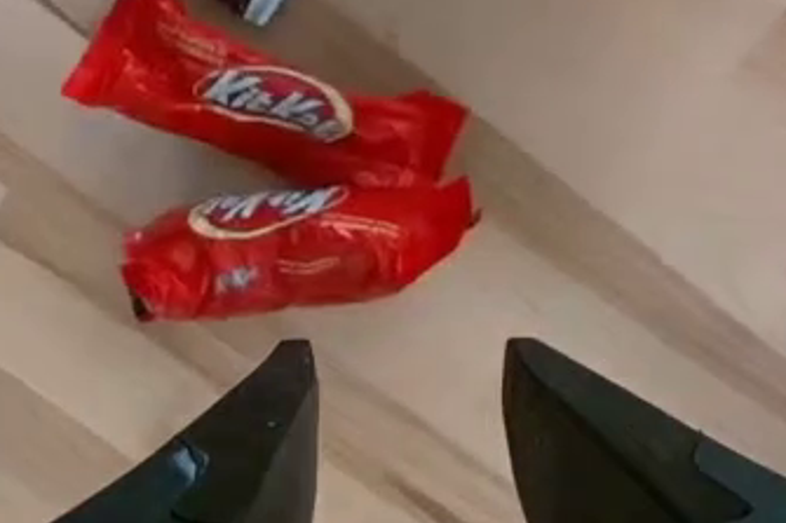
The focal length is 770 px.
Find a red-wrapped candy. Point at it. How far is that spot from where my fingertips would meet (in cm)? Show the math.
Where the fingertips would meet: pixel (432, 380), depth ≈ 10.9 cm
Red-wrapped candy: pixel (165, 69), depth ≈ 16.7 cm
Forward = object depth - fingertip depth = 16.7 - 10.9 = 5.8 cm
Right of the fingertips ≈ -5.3 cm
Down from the fingertips ≈ -5.8 cm
Distance = √(forward² + right² + down²) = √(5.8² + (-5.3)² + (-5.8)²) = 9.8 cm
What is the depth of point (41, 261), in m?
0.203
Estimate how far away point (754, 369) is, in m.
0.199
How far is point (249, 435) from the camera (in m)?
0.075
